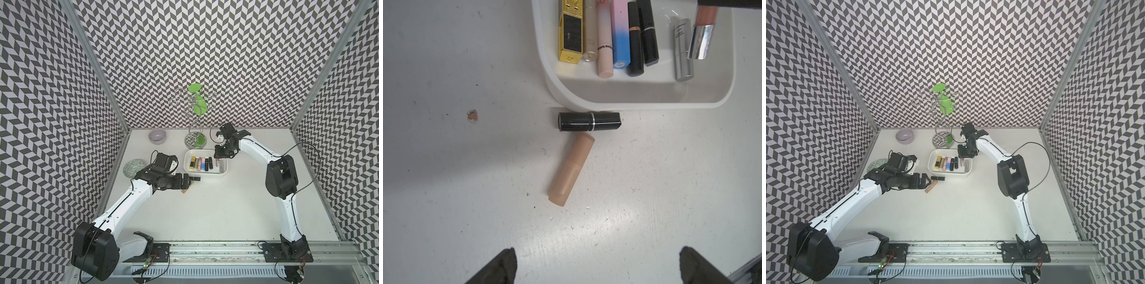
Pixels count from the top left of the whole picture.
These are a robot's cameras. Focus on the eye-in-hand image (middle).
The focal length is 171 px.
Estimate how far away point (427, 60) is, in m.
0.169
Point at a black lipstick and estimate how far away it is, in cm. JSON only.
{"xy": [589, 121], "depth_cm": 20.3}
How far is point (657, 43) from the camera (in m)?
0.262
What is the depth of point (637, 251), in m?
0.259
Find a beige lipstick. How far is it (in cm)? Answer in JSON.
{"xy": [571, 168], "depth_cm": 20.8}
